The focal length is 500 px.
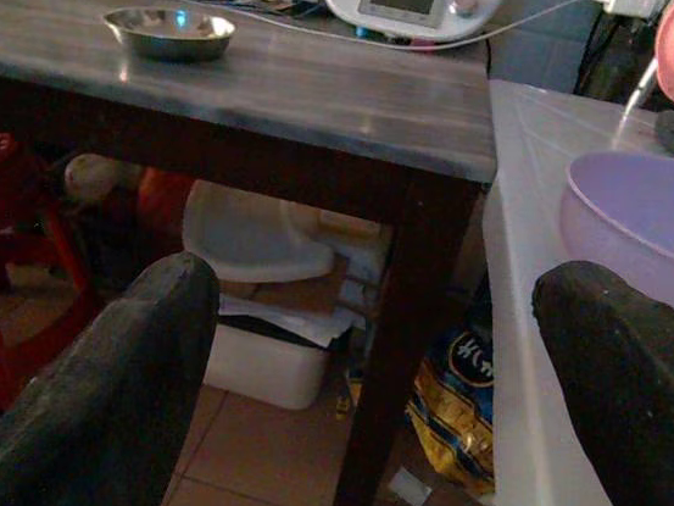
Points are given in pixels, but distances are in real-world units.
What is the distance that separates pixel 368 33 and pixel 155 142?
0.40 m

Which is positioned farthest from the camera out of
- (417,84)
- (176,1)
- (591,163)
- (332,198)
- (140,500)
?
(176,1)

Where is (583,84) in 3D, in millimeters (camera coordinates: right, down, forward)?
(430, -293, 857)

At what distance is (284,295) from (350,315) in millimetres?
122

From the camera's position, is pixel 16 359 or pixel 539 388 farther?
pixel 16 359

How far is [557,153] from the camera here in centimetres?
43.5

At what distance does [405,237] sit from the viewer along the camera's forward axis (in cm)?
46.2

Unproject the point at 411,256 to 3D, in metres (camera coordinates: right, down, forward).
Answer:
(0.071, 0.003, 0.474)

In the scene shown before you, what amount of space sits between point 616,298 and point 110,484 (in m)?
0.08

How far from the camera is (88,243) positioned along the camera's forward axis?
44.42 inches

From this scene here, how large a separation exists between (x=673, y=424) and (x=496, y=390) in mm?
166

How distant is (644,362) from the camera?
2.64 inches

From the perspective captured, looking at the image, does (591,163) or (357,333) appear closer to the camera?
(591,163)

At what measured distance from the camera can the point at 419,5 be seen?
2.295 ft

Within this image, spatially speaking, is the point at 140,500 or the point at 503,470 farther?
the point at 503,470

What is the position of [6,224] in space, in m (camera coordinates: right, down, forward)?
(-0.540, -0.046, 0.823)

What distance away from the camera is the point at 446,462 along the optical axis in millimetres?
793

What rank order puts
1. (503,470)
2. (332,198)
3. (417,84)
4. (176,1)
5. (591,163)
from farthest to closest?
(176,1)
(417,84)
(332,198)
(591,163)
(503,470)

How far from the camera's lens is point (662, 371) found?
64mm

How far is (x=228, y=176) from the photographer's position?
481 mm

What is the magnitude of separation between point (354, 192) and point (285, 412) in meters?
0.66

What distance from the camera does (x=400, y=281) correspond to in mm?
496

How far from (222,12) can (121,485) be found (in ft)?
2.57
